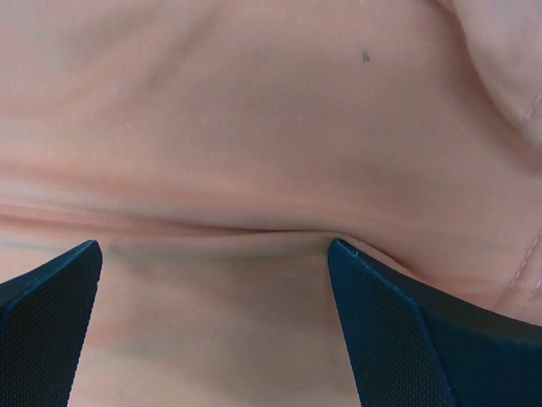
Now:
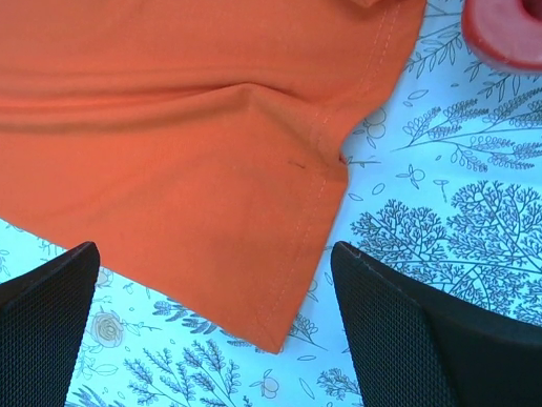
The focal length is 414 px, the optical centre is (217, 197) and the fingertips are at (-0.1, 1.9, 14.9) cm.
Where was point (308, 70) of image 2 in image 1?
[436, 234]
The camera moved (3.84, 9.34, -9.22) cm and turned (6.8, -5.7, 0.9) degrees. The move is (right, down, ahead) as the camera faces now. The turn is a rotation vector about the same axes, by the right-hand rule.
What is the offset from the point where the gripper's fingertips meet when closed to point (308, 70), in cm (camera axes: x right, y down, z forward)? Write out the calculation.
In image 1: (436, 234)
Lens distortion: small
Corrected for the turn = (436, 234) rotated by (-6.8, 5.7, -0.9) degrees = (498, 284)
Shift in y = 284 − 70 = 214 px
Pixels from centre = 284 − 197 = 87 px
Depth = (focal length × move down − pixels from centre × move ahead) / shift = (414 × 9.34 − 87 × (-9.22)) / 214 = (3866.76 − (-802.14)) / 214 = 4668.9 / 214 = 21.8 cm
Right of the camera = (x − centre x) × depth / focal length = (308 − 217) × 21.8 / 414 = 4.8 cm
Down from the camera = (y − centre y) × depth / focal length = (70 − 197) × 21.8 / 414 = -6.7 cm
From the fingertips = (right, down, depth) − fingertips = (4.8, -6.7, 21.8) − (-0.1, 1.9, 14.9) = (4.9, -8.6, 6.9) cm
Between the fingers? no
